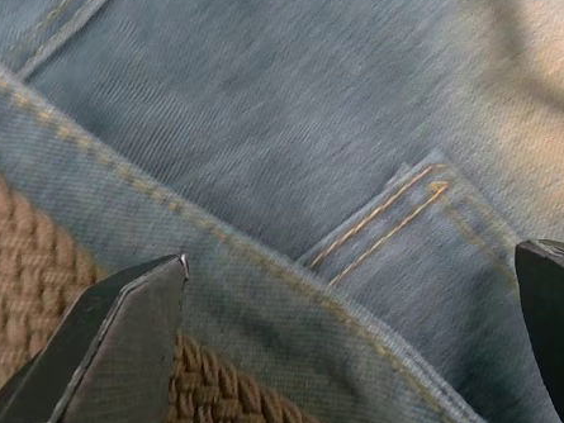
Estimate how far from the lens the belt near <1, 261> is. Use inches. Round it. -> Around 4in.
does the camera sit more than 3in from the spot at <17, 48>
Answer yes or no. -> yes
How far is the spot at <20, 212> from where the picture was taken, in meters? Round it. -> 0.11m, roughly.
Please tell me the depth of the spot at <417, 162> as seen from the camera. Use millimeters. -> Its depth is about 114mm.
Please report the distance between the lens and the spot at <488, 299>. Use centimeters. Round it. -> It's 11cm away.
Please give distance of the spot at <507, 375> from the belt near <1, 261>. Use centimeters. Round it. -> 10cm or so.
